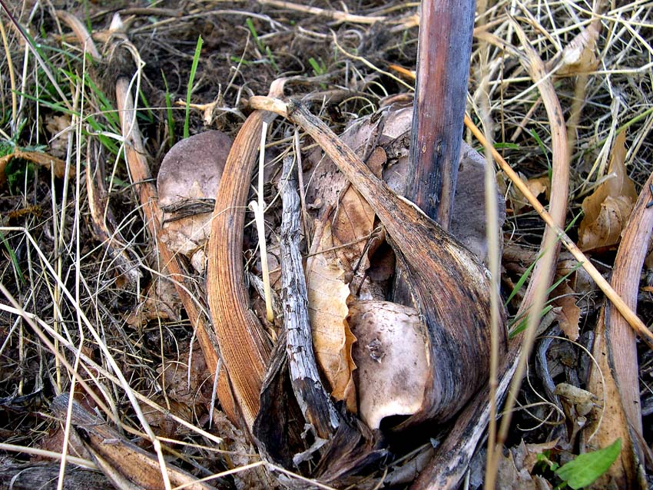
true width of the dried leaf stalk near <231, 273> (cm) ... 1.7
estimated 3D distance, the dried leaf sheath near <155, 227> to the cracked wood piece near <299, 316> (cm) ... 11.4
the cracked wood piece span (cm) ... 11.8
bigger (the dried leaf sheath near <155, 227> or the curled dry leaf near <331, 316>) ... dried leaf sheath
